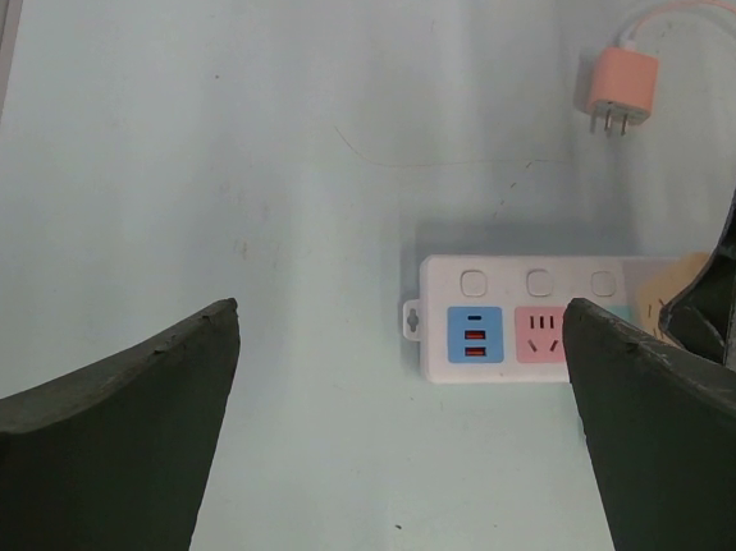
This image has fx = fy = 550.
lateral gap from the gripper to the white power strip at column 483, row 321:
49 mm to the right.
